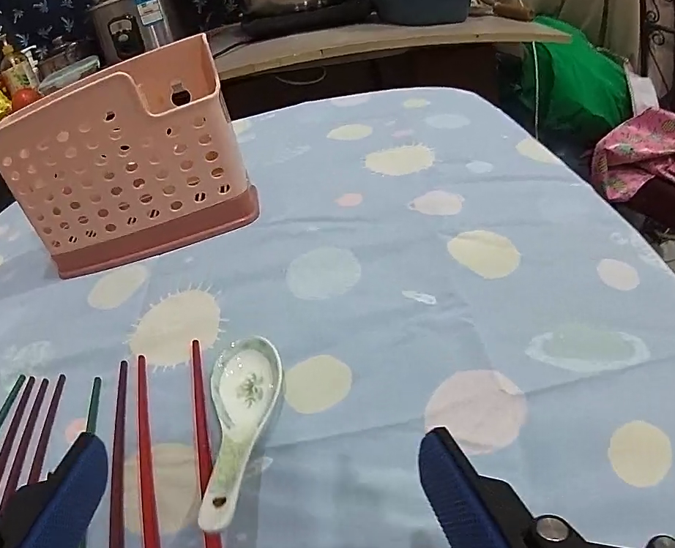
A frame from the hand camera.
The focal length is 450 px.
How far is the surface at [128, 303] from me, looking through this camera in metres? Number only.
0.297
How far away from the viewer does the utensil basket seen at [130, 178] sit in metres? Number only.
0.303
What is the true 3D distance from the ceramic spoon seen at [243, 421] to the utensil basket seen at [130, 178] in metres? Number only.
0.200
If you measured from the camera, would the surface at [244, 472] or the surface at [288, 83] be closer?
surface at [244, 472]
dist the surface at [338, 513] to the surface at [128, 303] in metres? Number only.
0.213
